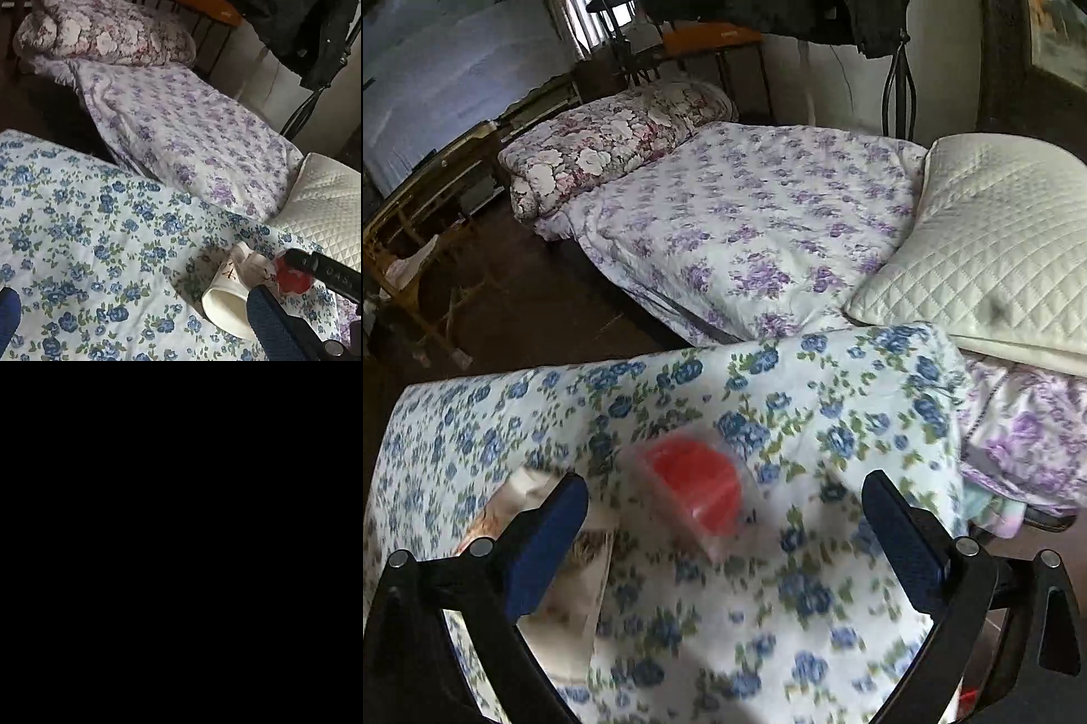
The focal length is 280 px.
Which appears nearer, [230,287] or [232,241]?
[230,287]

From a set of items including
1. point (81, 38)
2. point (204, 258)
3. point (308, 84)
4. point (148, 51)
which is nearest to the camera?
point (204, 258)

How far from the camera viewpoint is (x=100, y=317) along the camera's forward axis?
0.623 ft

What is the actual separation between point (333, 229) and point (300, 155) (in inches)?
21.99

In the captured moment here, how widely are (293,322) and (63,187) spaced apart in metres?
0.248

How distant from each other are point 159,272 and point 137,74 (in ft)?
3.464

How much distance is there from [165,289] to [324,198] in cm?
65.4

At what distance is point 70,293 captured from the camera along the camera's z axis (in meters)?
0.193

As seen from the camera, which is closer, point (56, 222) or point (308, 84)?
point (56, 222)

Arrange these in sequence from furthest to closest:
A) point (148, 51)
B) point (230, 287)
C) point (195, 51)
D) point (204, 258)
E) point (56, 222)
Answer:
point (195, 51), point (148, 51), point (204, 258), point (56, 222), point (230, 287)

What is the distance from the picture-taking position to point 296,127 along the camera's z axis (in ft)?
4.166

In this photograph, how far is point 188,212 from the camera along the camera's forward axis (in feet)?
1.044

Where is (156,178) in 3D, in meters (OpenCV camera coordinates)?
(-0.058, -0.005, 0.680)

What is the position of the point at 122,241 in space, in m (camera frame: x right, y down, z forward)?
(-0.053, 0.056, 0.252)

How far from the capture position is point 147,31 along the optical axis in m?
1.151

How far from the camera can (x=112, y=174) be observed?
30.5 centimetres

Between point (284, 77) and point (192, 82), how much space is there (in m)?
0.519

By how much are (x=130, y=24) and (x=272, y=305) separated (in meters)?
1.256

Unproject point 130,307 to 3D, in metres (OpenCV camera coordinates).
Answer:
(-0.039, 0.103, 0.208)

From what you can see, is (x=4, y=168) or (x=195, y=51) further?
(x=195, y=51)

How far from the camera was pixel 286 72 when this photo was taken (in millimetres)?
1331

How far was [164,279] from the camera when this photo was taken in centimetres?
24.2

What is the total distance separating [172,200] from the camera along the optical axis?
32.1 cm
